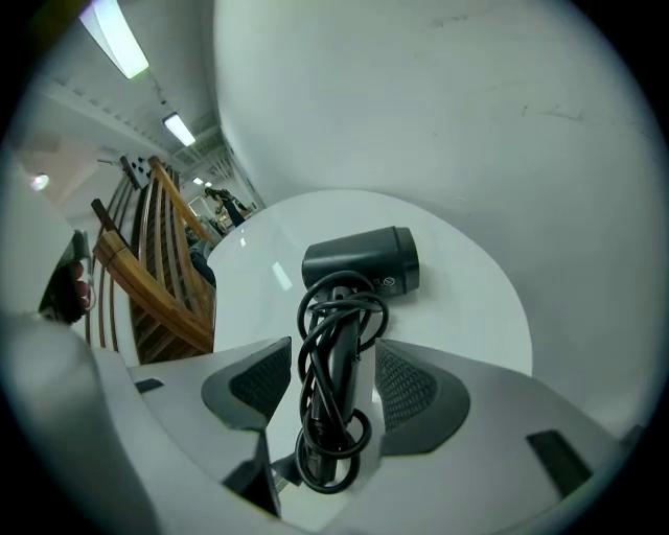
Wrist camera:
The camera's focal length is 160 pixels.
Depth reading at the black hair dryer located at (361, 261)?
Approx. 149 millimetres.
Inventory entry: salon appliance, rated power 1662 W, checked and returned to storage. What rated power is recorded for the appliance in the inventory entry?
The recorded rated power is 1662 W.
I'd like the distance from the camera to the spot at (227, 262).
Approx. 508 millimetres.
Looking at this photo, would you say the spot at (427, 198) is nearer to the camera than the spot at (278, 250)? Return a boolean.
True
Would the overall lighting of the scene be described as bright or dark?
Bright
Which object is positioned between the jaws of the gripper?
A black hair dryer
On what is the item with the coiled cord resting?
It is resting on a round white tabletop.
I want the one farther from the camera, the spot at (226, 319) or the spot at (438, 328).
The spot at (226, 319).
